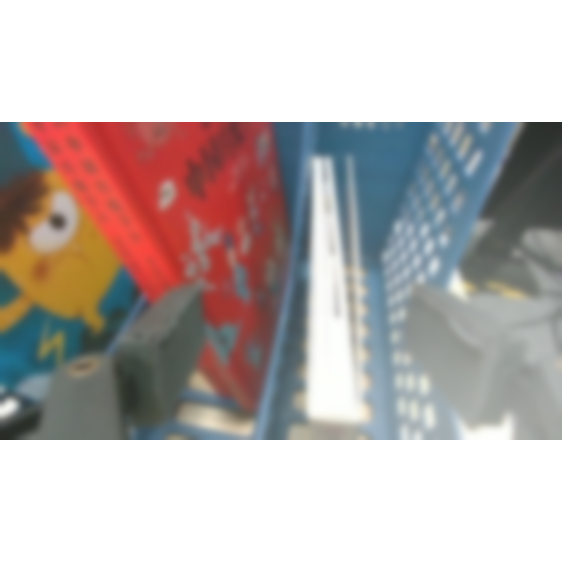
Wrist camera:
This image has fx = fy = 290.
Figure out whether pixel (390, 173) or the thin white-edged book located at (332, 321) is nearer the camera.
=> thin white-edged book located at (332, 321)
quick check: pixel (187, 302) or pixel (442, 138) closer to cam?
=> pixel (187, 302)
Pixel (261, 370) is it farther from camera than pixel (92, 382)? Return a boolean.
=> True
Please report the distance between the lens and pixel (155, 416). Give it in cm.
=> 6.7
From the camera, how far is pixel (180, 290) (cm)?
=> 9.2
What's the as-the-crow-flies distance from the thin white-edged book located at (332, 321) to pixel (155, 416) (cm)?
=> 6.5
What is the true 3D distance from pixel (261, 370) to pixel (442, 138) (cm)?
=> 19.6
